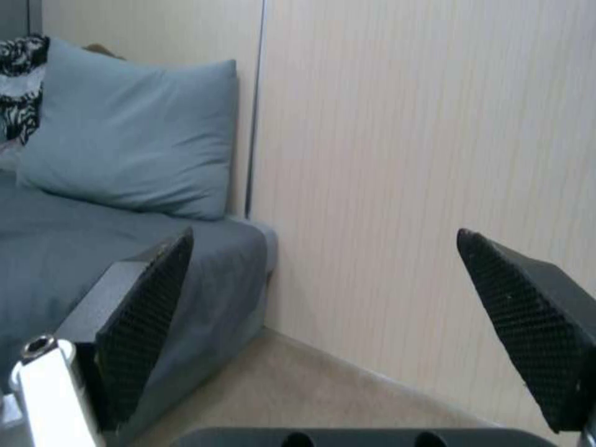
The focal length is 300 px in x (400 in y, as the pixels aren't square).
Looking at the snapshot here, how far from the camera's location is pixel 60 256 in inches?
21.36

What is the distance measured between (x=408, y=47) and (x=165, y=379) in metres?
0.869

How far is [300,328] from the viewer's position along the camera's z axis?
1.058m

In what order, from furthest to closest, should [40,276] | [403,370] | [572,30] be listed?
[403,370] > [572,30] > [40,276]

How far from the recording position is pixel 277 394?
2.716 ft

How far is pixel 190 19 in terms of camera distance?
3.702 ft

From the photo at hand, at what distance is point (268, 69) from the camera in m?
1.026

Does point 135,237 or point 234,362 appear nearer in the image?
point 135,237

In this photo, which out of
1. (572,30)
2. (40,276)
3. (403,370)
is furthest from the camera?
(403,370)

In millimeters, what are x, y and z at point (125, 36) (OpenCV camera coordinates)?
(-740, -593, 1274)

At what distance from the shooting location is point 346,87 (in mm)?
913

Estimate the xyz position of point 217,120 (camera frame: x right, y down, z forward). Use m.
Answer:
(-0.281, -0.265, 1.034)

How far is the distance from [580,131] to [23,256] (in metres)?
1.138

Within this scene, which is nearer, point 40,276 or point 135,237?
point 40,276

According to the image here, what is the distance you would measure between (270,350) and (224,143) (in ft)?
1.812

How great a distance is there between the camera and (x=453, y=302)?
0.835 m

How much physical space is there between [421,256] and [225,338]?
1.887 feet

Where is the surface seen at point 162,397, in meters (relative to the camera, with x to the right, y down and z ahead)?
(-0.308, 0.292, 0.675)

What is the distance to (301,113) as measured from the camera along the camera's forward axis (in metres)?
0.986

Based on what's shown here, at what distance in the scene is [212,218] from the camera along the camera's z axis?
0.986 metres

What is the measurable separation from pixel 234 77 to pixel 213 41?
0.147 meters

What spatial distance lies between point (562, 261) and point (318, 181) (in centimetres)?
64.7

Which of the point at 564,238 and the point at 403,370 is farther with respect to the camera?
the point at 403,370
